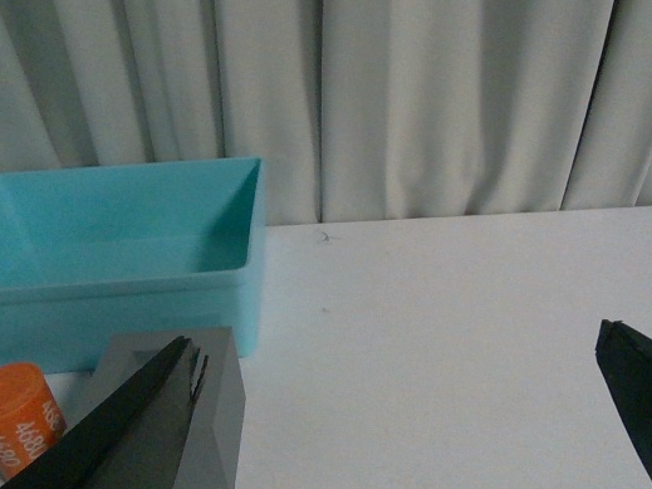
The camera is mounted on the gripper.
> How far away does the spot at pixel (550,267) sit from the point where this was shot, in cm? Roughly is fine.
About 58 cm.
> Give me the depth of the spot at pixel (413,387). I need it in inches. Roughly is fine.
About 17 in.
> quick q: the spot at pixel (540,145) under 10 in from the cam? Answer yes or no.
No.
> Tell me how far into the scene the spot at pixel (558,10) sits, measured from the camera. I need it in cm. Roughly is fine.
About 52 cm.
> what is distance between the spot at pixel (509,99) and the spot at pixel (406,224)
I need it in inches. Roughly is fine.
About 8 in.
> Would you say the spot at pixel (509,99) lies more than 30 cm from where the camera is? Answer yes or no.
Yes.
